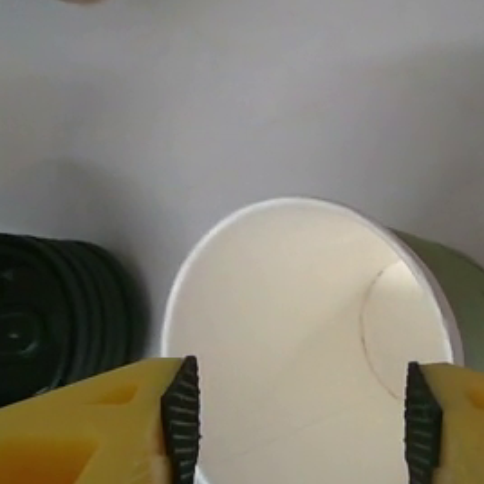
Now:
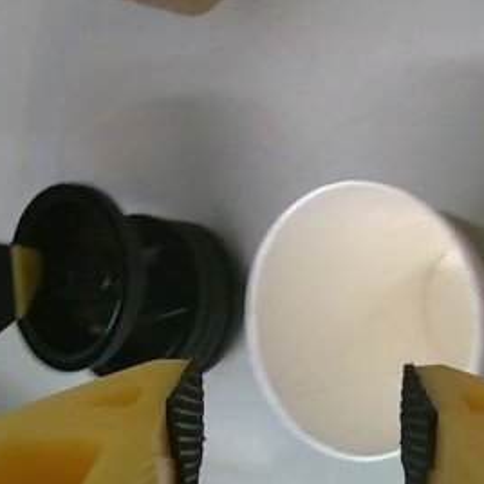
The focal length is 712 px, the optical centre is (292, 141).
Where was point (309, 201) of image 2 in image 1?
[234, 222]
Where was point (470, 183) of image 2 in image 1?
[409, 190]
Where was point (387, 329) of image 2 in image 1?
[323, 363]
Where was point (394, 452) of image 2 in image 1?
out of view
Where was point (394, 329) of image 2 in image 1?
[331, 362]
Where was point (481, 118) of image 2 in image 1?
[420, 116]
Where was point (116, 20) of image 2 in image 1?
out of view
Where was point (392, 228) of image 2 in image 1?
[328, 247]
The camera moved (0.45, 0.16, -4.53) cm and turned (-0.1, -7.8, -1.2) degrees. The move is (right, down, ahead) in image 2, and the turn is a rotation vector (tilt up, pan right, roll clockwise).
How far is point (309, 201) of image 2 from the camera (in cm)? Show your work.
In image 1: (234, 222)
Lens distortion: small
With the camera's turn undone = (234, 222) rotated by (0.1, 7.8, 1.2) degrees = (329, 220)
Parallax in x = 329 - 309 = 20 px
Pixels from centre = 329 - 292 = 37 px
Depth = (focal length * move right - pixels from centre * move ahead) / parallax = (712 * 0.45 - 37 * (-4.53)) / 20 = (320.4 - (-167.61)) / 20 = 488.01 / 20 = 24.4 cm
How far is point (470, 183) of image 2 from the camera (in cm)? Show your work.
In image 1: (409, 190)
Lens distortion: small
With the camera's turn undone = (409, 190) rotated by (0.1, 7.8, 1.2) degrees = (510, 194)
Parallax in x = 510 - 470 = 40 px
Pixels from centre = 510 - 292 = 218 px
Depth = (focal length * move right - pixels from centre * move ahead) / parallax = (712 * 0.45 - 218 * (-4.53)) / 40 = (320.4 - (-987.54)) / 40 = 1307.94 / 40 = 32.7 cm
